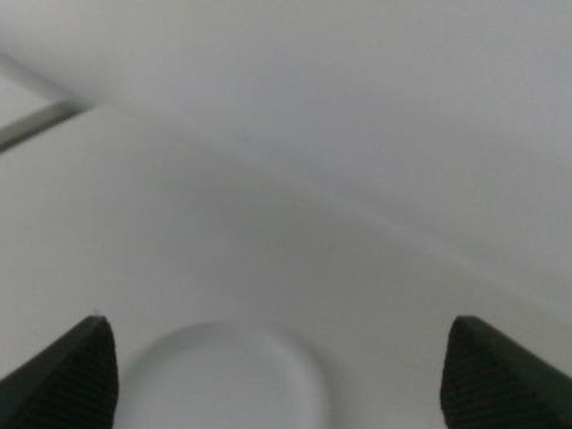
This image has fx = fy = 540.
Q1. From where this photo was taken, how far away is the white bowl seen at (222,375), in centimeters?
A1. The depth of the white bowl seen at (222,375) is 51 centimeters.

Q2. From where this photo was taken, how far away is the point at (126,380), in centimeters?
A2. The depth of the point at (126,380) is 49 centimeters.

Q3. From where this photo was taken, how far away is the point at (67,181), in centimeters?
A3. The depth of the point at (67,181) is 69 centimeters.

